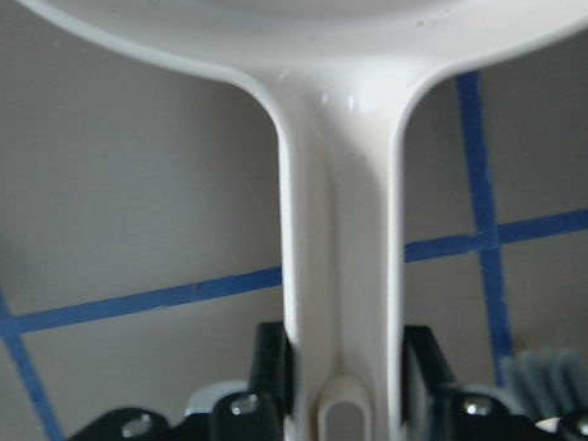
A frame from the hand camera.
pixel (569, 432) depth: 3.9 inches
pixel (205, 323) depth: 11.3 inches
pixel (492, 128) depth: 10.1 inches
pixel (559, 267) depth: 10.7 inches
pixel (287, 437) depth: 5.8 inches
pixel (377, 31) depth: 6.9 inches
